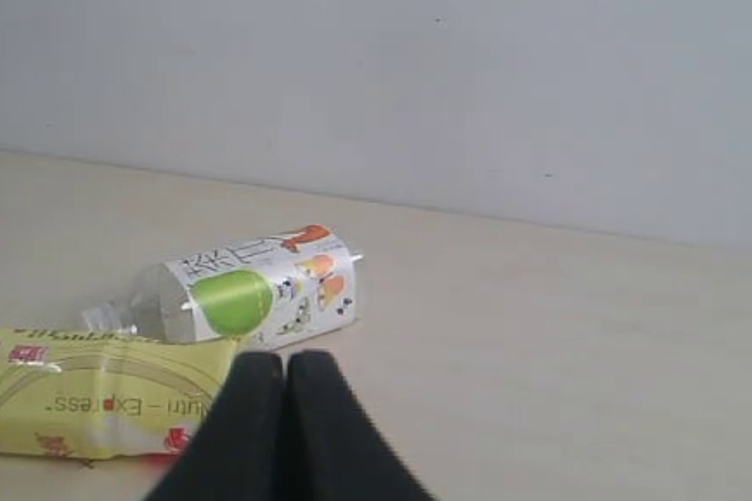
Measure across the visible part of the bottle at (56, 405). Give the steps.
Actual size ≈ 6.3 cm
Edge pixels: (53, 456), (61, 332)
Size in the image = √((61 − 53)² + (456 − 332)²) = 124 px
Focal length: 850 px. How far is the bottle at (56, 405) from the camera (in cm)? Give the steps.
Distance = focal length × actual size / size in the image = 850 × 6.3 / 124 = 43.2 cm
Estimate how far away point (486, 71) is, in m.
0.679
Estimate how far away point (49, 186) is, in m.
0.825
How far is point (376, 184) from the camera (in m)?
0.761
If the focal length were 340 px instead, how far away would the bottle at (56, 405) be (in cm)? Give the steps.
Distance = focal length × actual size / size in the image = 340 × 6.3 / 124 = 17.3 cm
